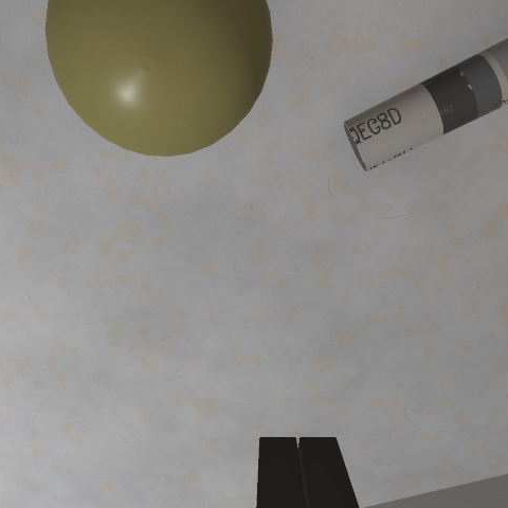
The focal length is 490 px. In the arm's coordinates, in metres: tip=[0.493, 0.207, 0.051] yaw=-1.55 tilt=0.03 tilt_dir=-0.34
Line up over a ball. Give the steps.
Ball: pixel (160, 68)
Spot straight below the gripper: (261, 225)
Error right in the image: about -0.031 m
Error up in the image: about 0.079 m
Image right, in the arm's axes = (cos(yaw), sin(yaw)) = (cos(-1.55), sin(-1.55)) = (0.021, -1.000)
Image up, in the arm's axes = (-sin(yaw), cos(yaw)) = (1.000, 0.021)
Move = error right * image right + error up * image up = -0.031 * (0.021, -1.000) + 0.079 * (1.000, 0.021) = (0.078, 0.033) m
Target = tip + move = (0.493, 0.207) + (0.078, 0.033) = (0.571, 0.240) m
Distance to move = sqrt(0.078^2 + 0.033^2) = 0.085 m
Lined up before the move (within 0.02 m)? 0.085 >= 0.02, so no
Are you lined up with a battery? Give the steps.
Battery: pixel (454, 97)
Spot straight below the gripper: (261, 225)
Error right in the image: about 0.064 m
Error up in the image: about 0.060 m
Image right, in the arm's axes = (cos(yaw), sin(yaw)) = (cos(-1.55), sin(-1.55)) = (0.021, -1.000)
Image up, in the arm's axes = (-sin(yaw), cos(yaw)) = (1.000, 0.021)
Move = error right * image right + error up * image up = 0.064 * (0.021, -1.000) + 0.060 * (1.000, 0.021) = (0.061, -0.063) m
Target = tip + move = (0.493, 0.207) + (0.061, -0.063) = (0.554, 0.144) m
Distance to move = sqrt(0.061^2 + (-0.063)^2) = 0.088 m
Lined up (within 0.02 m)? 0.088 >= 0.02, so no
